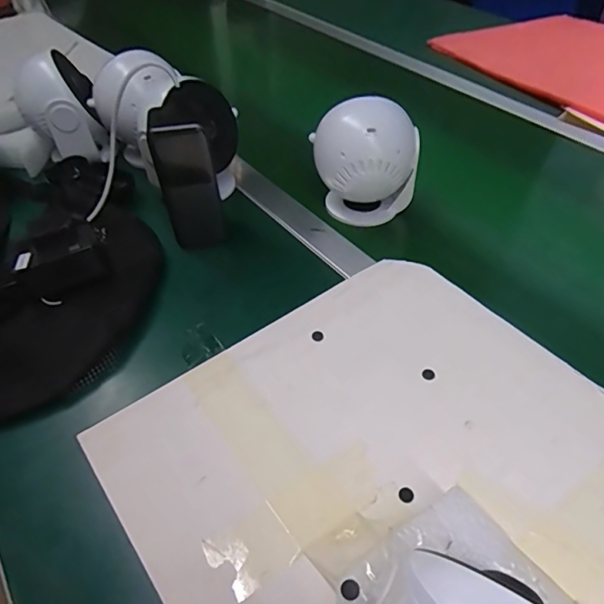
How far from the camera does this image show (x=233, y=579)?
28.4 centimetres

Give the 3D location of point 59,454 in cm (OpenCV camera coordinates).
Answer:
(-18.4, 11.6, 35.8)

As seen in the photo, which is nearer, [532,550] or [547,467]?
[532,550]

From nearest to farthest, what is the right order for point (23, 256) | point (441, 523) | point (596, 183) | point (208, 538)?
point (441, 523) < point (208, 538) < point (23, 256) < point (596, 183)

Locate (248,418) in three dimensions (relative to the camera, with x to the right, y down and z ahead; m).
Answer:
(-0.042, 0.093, 0.368)

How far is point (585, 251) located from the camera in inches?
45.68

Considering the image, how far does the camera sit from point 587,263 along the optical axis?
1.158 metres

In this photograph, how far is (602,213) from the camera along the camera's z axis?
1124mm

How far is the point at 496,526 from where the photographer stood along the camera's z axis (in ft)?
0.874

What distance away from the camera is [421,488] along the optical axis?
1.048 ft

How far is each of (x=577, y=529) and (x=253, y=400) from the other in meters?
0.247

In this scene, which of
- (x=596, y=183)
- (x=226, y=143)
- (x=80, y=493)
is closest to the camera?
(x=80, y=493)

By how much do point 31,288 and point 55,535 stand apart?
0.236 meters

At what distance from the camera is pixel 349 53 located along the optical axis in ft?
4.807

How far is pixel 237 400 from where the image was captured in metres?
0.380

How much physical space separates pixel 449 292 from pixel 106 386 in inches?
12.68

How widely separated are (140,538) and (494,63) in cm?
89.9

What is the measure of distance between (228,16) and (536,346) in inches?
51.47

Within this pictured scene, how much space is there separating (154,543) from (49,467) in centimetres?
10.9

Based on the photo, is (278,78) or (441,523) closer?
(441,523)

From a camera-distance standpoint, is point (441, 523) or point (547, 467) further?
point (547, 467)

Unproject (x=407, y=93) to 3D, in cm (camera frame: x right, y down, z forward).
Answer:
(32.7, -64.0, 150.4)

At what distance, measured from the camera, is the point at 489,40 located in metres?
0.911
